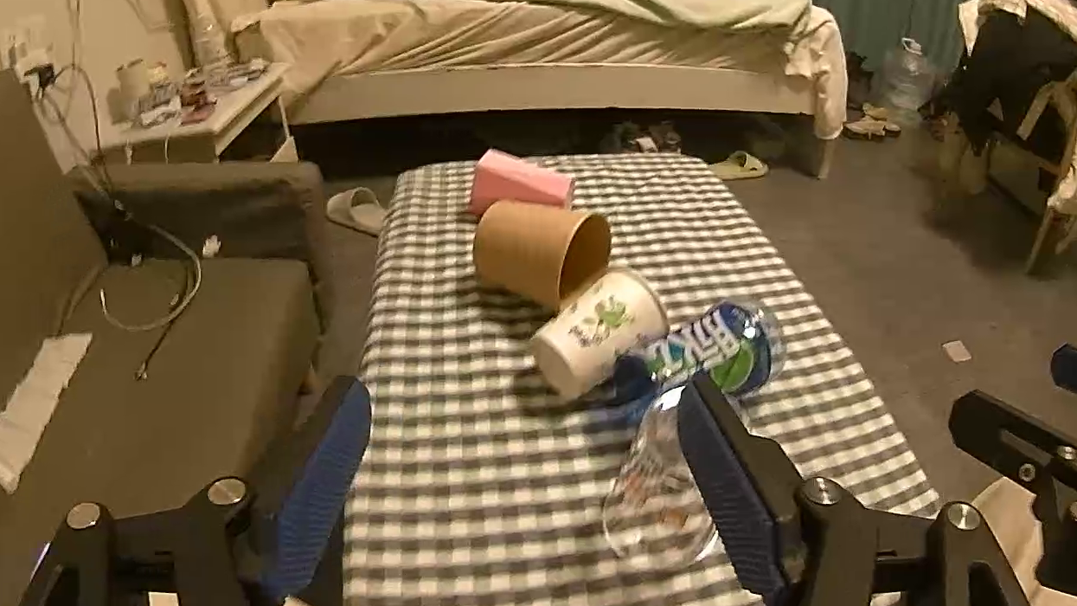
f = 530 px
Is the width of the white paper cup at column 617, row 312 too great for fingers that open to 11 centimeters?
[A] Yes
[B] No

[B]

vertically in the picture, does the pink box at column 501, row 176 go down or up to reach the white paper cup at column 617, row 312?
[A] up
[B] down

[B]

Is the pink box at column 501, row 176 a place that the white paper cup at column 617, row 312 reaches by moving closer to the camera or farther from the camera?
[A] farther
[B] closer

[A]

